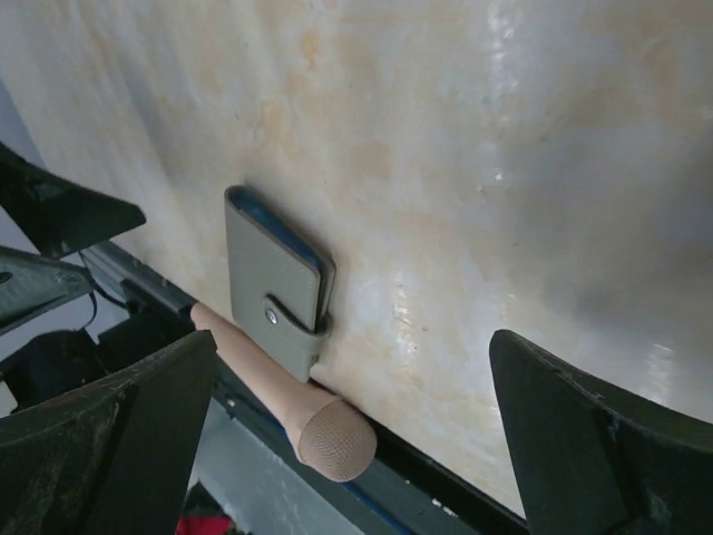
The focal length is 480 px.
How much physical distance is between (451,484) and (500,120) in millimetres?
213

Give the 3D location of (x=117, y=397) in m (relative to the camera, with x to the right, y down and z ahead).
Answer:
(-0.045, 0.024, 0.090)

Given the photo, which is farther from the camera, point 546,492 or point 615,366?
point 615,366

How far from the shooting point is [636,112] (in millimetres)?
113

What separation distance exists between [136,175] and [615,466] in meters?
0.40

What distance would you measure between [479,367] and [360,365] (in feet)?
0.29

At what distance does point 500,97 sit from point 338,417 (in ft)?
0.72

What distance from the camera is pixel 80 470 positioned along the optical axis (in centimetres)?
7.6

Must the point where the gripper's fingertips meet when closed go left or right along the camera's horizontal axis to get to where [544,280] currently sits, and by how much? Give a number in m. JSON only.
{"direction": "right", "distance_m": 0.062}

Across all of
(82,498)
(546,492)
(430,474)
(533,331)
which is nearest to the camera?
(82,498)

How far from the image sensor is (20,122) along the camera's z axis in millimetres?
631

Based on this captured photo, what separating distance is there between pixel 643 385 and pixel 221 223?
25.5 cm

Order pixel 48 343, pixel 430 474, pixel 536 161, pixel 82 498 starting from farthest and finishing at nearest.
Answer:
pixel 48 343 > pixel 430 474 > pixel 536 161 > pixel 82 498

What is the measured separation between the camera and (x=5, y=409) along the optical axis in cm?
43.8

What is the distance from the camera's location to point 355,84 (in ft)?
0.57

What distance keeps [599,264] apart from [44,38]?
45.8cm

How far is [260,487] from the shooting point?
594 mm

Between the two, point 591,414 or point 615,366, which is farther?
point 615,366

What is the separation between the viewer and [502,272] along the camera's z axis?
0.17 m

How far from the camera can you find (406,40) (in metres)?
0.15

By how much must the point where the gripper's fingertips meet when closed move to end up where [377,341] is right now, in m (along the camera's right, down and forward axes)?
(0.012, 0.016, 0.098)

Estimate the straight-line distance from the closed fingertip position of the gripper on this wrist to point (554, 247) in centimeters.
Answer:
6.8

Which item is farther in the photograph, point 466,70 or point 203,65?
point 203,65

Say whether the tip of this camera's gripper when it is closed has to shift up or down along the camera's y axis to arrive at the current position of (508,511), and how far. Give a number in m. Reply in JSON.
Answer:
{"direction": "down", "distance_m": 0.102}

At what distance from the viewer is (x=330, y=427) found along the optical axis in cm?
29.1

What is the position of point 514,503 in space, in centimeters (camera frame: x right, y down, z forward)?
(7.6, 11.3, 22.7)

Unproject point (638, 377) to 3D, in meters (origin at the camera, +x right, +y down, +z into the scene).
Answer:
(0.087, 0.034, 0.145)
